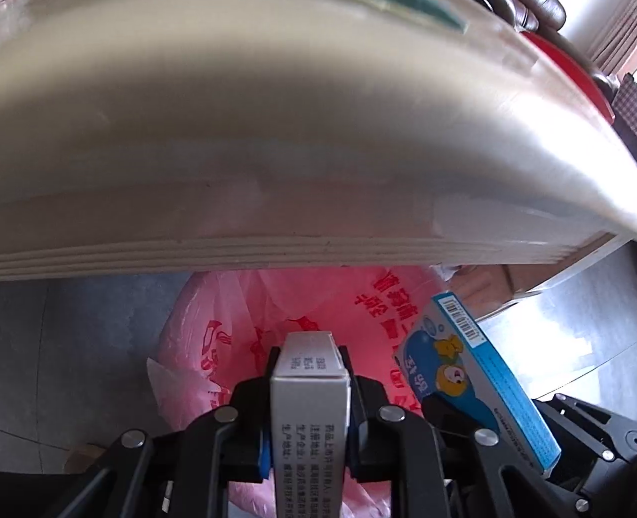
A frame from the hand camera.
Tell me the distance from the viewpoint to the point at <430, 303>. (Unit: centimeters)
I'd say 15.5 centimeters.
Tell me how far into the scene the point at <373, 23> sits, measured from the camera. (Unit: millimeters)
Close to 60 millimeters.
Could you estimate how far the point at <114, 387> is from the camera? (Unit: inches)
Estimated at 14.7 inches.
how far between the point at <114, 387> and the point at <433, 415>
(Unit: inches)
Somewhere around 18.1 inches.
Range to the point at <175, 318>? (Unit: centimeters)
The camera is 19.8 centimeters from the point at <175, 318>.
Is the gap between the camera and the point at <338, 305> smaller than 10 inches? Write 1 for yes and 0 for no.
0
